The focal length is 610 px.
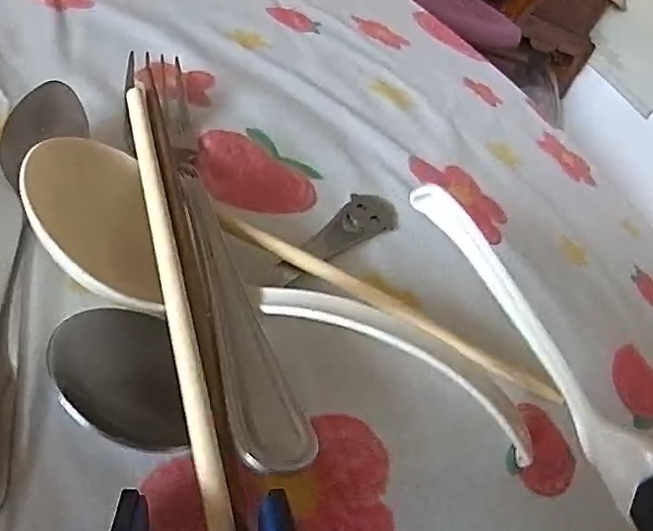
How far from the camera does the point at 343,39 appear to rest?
363 mm

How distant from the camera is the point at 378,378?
178 millimetres

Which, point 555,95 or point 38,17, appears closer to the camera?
point 38,17

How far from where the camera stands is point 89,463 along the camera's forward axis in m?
0.12

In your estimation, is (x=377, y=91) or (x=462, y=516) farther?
(x=377, y=91)

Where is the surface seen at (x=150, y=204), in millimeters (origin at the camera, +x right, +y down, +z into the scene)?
(-45, -17, 154)

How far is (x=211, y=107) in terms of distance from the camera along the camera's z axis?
24.3 cm

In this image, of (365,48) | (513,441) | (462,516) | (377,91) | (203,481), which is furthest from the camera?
(365,48)

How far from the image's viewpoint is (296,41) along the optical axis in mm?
329

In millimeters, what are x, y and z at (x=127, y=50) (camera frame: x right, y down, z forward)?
(-84, -99, 250)

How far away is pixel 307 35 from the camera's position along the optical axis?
344mm

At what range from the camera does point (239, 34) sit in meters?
0.31

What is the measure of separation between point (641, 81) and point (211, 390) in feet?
5.82

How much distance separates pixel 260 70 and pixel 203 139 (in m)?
0.08

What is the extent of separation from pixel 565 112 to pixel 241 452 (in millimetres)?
1851

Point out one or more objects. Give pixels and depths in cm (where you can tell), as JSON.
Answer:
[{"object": "lone chopstick", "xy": [390, 305], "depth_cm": 19.6}, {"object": "cream spoon", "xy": [89, 221], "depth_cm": 14.1}, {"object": "metal fork", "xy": [236, 319], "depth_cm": 14.8}, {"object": "metal handle", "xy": [355, 226], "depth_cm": 22.5}, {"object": "white spoon", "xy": [512, 299]}]

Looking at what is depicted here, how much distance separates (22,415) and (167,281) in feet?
0.15

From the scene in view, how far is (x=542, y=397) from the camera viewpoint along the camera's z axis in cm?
21.0
